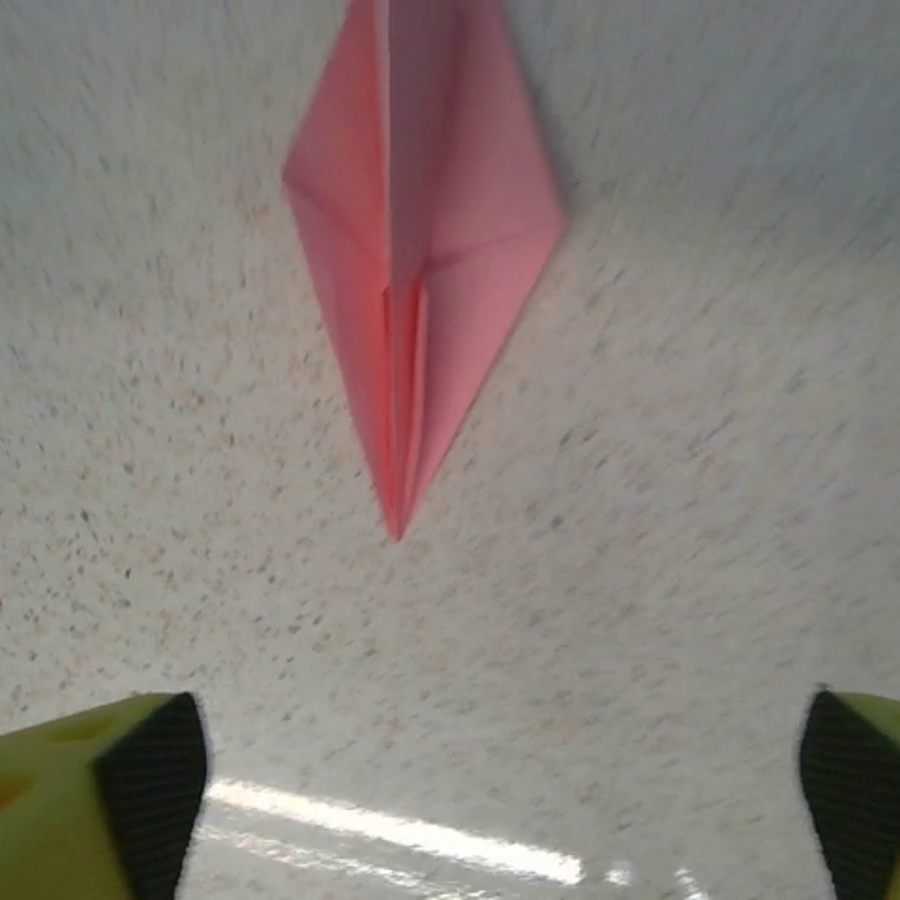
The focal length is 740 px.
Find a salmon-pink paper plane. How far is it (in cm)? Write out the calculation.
Location: (420, 188)
Edges: (316, 287), (564, 213)
Apparent size = √((564 − 316)² + (287 − 213)²) = 259 px
Physical size ≈ 9.7 cm
Depth = focal length × physical size ÷ apparent size = 740 × 9.7 ÷ 259 = 27.7 cm
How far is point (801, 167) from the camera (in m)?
0.275
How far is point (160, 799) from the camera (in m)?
0.084
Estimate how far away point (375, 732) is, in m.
0.283
